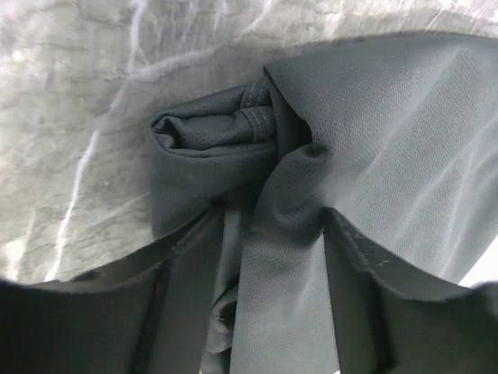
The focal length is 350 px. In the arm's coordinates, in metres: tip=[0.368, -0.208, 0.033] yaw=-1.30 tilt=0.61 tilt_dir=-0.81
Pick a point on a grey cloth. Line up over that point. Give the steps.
Grey cloth: at (417, 134)
Where the gripper would land: (272, 214)
Error right in the image ≈ 0.064 m
Error up in the image ≈ 0.027 m
Image right, in the arm's axes = (cos(yaw), sin(yaw)) = (cos(-1.30), sin(-1.30)) = (0.267, -0.964)
Image up, in the arm's axes = (-sin(yaw), cos(yaw)) = (0.964, 0.267)
Move = error right · image right + error up · image up = 0.064 · (0.267, -0.964) + 0.027 · (0.964, 0.267) = (0.043, -0.054) m
Target = tip + move = (0.368, -0.208) + (0.043, -0.054) = (0.411, -0.262) m
Length of the move = √(0.043² + (-0.054)²) = 0.069 m
Lined up already (within 0.02 m)? 0.069 ≥ 0.02, so no
